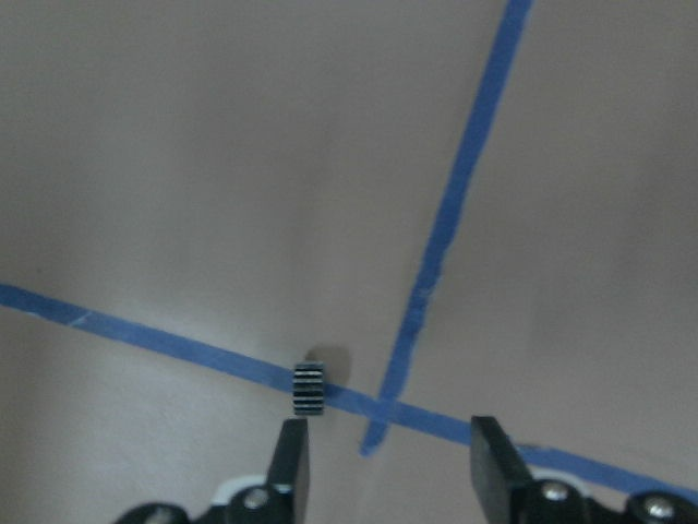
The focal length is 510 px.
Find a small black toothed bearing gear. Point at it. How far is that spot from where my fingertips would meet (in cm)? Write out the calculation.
Where the fingertips would meet: pixel (388, 446), depth ≈ 16.0 cm
Small black toothed bearing gear: pixel (309, 373), depth ≈ 21.6 cm
Ahead = object depth - fingertip depth = 21.6 - 16.0 = 5.6 cm
Right of the fingertips ≈ -3.0 cm
Down from the fingertips ≈ -1.1 cm
Distance = sqrt(ahead^2 + right^2 + down^2) = sqrt(5.6^2 + (-3.0)^2 + (-1.1)^2) = 6.4 cm
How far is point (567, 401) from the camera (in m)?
0.215
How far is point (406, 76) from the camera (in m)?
0.207
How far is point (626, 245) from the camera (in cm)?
20.8
